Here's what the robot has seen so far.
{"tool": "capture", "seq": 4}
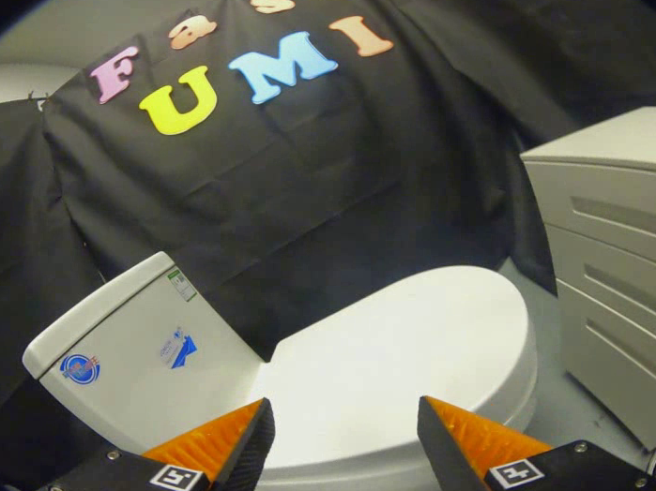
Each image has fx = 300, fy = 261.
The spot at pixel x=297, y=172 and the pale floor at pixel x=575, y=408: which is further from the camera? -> I'd go with the spot at pixel x=297, y=172.
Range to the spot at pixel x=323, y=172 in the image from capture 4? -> Roughly 113.1 centimetres.
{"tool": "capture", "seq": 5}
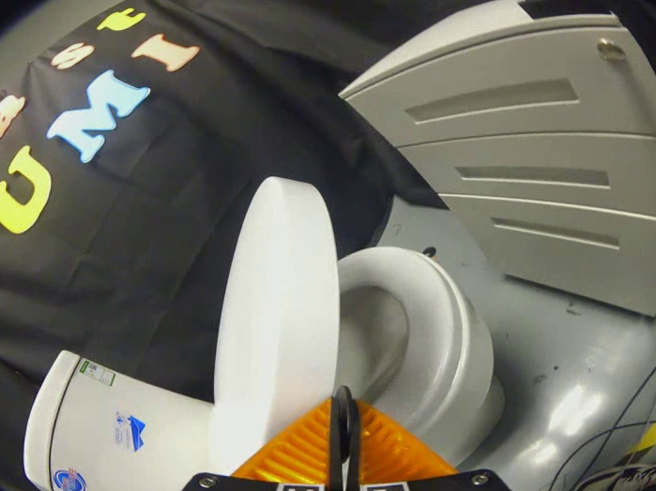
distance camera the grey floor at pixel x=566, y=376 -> Its depth is about 43.4 centimetres.
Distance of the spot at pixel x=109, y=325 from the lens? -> Looks like 87.2 centimetres.
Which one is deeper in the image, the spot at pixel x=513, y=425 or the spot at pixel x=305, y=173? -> The spot at pixel x=305, y=173 is farther.
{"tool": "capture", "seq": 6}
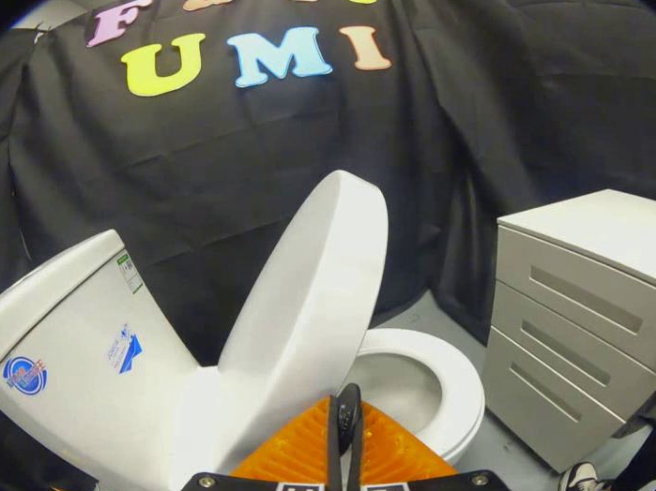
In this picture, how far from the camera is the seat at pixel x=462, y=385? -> Estimated at 35.1 centimetres.
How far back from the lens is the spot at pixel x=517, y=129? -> Around 85.1 centimetres.
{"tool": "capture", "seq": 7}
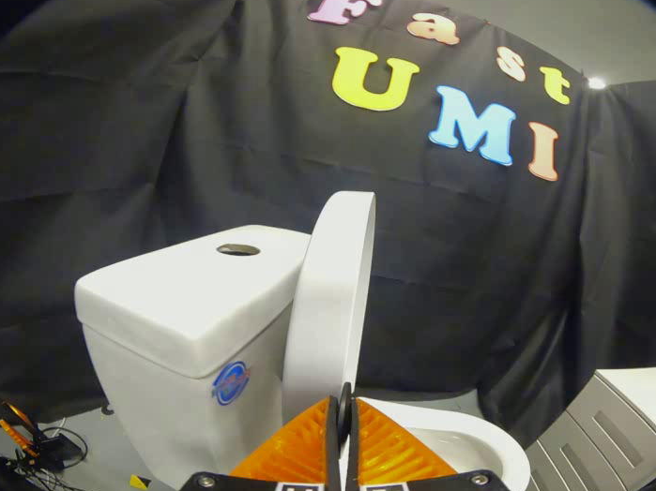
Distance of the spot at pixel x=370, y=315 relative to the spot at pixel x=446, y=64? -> approx 130.9 centimetres
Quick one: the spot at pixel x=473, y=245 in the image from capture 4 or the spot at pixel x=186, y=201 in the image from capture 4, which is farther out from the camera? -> I think the spot at pixel x=473, y=245 in the image from capture 4.
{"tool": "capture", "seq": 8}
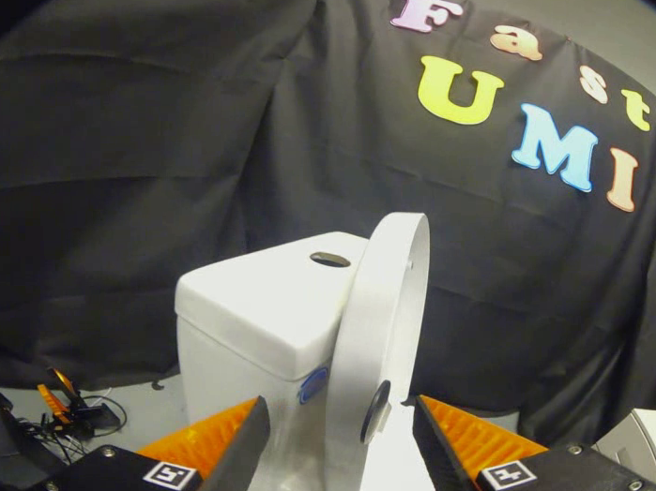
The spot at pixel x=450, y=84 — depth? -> Depth: 95.5 centimetres.
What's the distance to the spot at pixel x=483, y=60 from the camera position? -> Close to 91.0 centimetres.
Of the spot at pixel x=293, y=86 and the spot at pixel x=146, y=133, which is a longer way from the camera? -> Probably the spot at pixel x=293, y=86.
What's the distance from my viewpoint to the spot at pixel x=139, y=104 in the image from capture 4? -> Somewhere near 102.7 centimetres.
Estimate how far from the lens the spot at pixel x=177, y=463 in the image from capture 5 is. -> Roughly 28.0 centimetres from the viewpoint.
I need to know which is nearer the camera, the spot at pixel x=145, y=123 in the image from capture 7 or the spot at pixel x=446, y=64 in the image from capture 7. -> The spot at pixel x=145, y=123 in the image from capture 7 sits closer.
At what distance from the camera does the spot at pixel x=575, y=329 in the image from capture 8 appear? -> Depth: 94.7 centimetres.
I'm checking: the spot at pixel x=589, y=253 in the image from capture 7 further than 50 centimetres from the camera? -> yes
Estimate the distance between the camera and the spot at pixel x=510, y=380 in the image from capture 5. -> It's 52.8 centimetres away.
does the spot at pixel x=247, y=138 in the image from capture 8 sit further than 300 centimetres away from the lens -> no
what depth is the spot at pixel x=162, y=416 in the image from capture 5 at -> It's 37.1 centimetres away.
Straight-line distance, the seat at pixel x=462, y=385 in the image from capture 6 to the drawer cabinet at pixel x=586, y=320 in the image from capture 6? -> The distance is about 23.7 centimetres.
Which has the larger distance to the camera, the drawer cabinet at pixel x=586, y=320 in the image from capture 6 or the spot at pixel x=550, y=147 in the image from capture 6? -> I'd go with the spot at pixel x=550, y=147 in the image from capture 6.
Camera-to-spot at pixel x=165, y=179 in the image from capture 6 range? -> Its depth is about 94.8 centimetres.
